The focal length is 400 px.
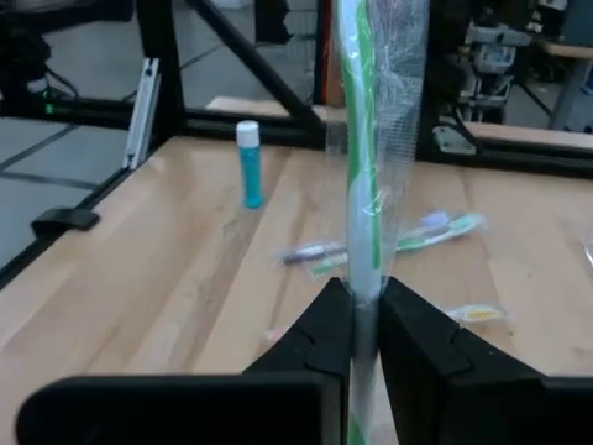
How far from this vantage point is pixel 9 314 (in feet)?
1.056

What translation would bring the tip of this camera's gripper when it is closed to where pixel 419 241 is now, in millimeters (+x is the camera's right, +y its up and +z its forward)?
(107, 0, 290)

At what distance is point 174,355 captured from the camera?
29.1cm

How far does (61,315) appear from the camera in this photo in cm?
32.1

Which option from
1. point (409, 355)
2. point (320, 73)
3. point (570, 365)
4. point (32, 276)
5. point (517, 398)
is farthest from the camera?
point (320, 73)

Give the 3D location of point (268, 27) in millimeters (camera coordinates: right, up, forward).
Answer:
(-265, 1896, 3911)

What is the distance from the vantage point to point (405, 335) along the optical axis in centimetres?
7.3

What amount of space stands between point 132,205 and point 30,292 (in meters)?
0.139

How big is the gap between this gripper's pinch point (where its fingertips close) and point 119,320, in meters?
0.267

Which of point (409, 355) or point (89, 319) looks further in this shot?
point (89, 319)

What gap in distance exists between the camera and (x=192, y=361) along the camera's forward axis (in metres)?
0.288

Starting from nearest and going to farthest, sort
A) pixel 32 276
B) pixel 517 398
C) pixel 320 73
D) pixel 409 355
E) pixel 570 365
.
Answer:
pixel 517 398 < pixel 409 355 < pixel 570 365 < pixel 32 276 < pixel 320 73

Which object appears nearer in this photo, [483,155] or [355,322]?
[355,322]

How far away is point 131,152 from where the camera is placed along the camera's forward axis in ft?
1.723

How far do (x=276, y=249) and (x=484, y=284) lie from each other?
0.650 ft

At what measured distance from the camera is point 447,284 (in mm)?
354

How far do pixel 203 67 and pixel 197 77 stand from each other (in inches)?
12.26

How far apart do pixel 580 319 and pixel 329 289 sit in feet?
1.084

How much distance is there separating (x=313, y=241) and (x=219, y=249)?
0.092 m

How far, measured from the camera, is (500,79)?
1896 mm

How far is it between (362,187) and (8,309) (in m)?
0.344

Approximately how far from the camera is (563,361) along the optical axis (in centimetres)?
28.7

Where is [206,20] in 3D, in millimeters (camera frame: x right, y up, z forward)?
(-112, 255, 510)

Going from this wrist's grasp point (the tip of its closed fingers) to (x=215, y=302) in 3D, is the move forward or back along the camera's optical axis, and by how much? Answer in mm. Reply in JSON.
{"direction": "forward", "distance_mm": 227}

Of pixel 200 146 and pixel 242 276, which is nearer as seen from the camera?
pixel 242 276

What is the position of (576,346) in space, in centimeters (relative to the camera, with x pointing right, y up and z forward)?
(22.1, -9.8, 29.8)

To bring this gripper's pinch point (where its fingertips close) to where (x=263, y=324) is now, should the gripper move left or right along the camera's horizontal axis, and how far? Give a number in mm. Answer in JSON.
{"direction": "left", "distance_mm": 43}
